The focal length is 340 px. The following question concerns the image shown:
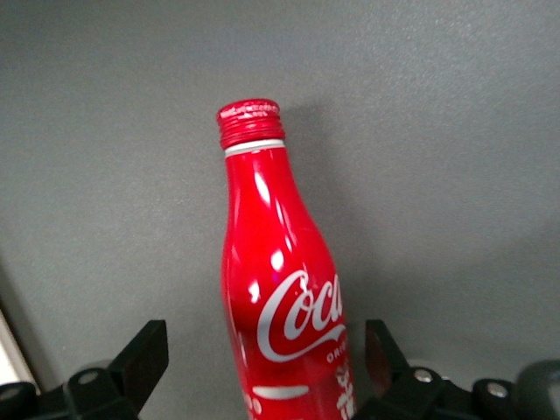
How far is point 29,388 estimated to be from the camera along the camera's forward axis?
9.3 centimetres

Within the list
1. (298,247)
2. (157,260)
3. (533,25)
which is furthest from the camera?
(157,260)

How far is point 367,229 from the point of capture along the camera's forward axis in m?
0.164

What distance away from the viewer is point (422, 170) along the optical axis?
6.21 inches

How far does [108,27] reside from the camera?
183 millimetres

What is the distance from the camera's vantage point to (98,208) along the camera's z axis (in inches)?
7.56

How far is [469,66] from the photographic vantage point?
151 millimetres

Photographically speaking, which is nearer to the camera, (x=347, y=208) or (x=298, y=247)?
(x=298, y=247)

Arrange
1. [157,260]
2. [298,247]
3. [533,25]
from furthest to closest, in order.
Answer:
[157,260] > [533,25] > [298,247]

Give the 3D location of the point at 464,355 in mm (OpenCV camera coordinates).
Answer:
(86, 69, 159)

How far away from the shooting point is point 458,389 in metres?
0.097

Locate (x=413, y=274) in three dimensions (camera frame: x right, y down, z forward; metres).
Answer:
(0.062, 0.031, 0.161)

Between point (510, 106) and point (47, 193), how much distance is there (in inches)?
9.79

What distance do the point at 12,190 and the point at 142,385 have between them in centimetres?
16.2

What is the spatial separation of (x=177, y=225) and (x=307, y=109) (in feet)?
0.302

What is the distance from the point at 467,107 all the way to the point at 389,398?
0.130 meters

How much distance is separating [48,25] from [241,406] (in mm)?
240

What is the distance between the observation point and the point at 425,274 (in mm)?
160

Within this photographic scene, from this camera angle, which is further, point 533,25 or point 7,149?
point 7,149

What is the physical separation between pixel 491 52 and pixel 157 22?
0.165 metres

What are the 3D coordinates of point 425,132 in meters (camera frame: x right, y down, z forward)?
(0.066, -0.036, 0.156)

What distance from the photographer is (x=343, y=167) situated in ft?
0.539

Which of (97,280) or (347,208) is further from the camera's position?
(97,280)
